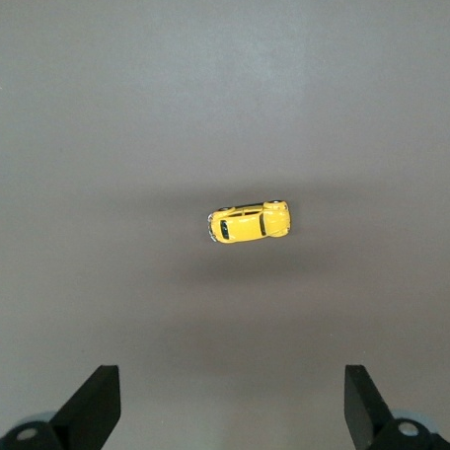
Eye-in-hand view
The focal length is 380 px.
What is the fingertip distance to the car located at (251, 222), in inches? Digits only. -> 13.2
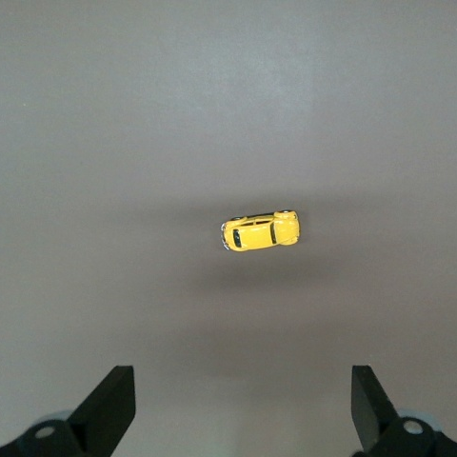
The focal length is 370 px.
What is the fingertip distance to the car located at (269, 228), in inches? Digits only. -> 13.5
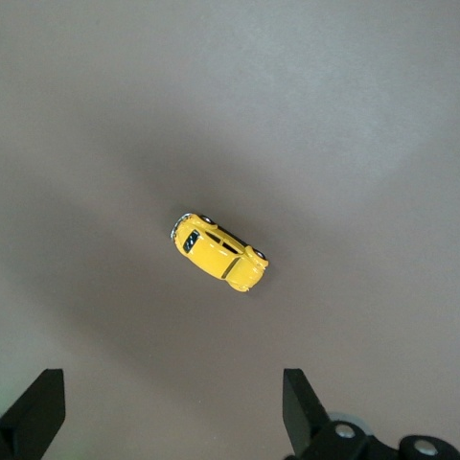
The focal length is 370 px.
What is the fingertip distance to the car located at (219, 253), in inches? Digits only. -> 8.9
